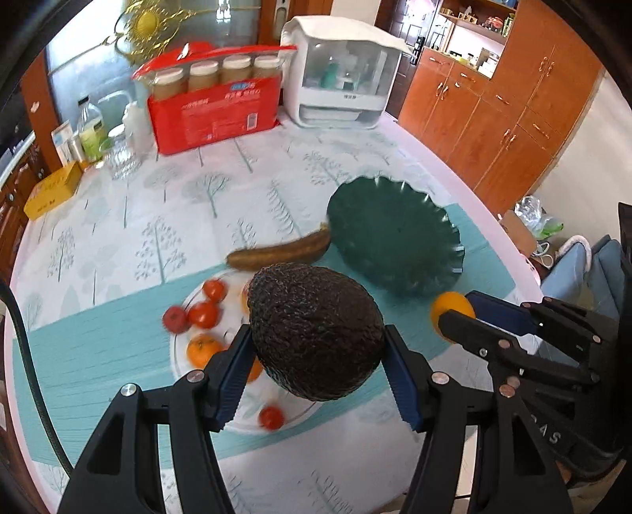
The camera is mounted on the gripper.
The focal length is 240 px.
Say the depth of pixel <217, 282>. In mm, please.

Looks like 274mm.

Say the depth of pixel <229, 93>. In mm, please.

Looks like 366mm.

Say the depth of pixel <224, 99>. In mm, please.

Looks like 373mm.

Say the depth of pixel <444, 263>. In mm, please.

Looks like 353mm.

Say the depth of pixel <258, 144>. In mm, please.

Looks like 471mm.

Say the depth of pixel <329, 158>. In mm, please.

Looks like 474mm.

